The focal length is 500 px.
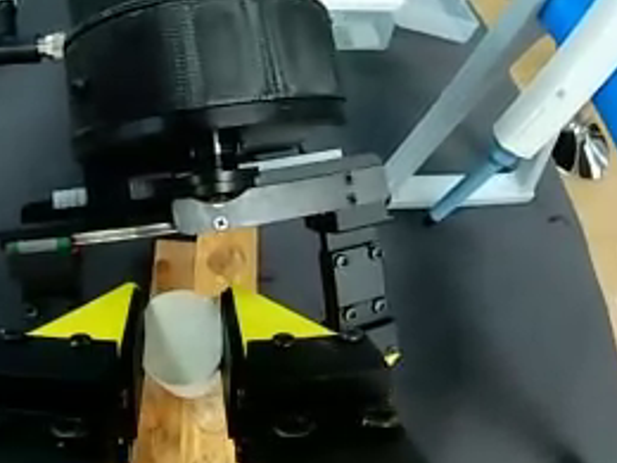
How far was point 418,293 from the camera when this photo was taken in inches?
15.26

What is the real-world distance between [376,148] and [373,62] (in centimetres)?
11.8

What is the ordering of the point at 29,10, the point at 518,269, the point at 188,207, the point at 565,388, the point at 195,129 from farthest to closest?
1. the point at 29,10
2. the point at 518,269
3. the point at 565,388
4. the point at 188,207
5. the point at 195,129

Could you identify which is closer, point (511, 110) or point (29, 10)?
point (511, 110)

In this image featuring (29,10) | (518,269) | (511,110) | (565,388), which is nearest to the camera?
(511,110)

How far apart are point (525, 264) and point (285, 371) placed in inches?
14.77

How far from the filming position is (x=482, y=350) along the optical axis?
37.1 centimetres

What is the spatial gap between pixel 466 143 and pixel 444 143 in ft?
0.08

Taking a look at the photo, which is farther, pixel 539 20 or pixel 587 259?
pixel 587 259

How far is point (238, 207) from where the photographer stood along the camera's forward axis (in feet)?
0.50

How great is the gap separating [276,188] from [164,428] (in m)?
0.21

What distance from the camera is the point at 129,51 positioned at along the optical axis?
86 millimetres

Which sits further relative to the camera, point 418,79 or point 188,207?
point 418,79

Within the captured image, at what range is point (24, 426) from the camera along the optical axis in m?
0.07

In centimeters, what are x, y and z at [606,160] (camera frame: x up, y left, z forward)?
(17.6, -110.9, 160.0)

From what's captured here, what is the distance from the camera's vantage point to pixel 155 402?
298mm

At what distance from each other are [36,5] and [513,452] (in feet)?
2.15

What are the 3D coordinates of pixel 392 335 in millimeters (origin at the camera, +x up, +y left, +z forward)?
(-39, -32, 182)

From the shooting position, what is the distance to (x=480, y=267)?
40.7cm

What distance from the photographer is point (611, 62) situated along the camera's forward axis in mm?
195

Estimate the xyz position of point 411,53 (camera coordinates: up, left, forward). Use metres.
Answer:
(0.189, -0.121, 0.526)

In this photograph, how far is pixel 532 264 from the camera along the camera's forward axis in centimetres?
41.5
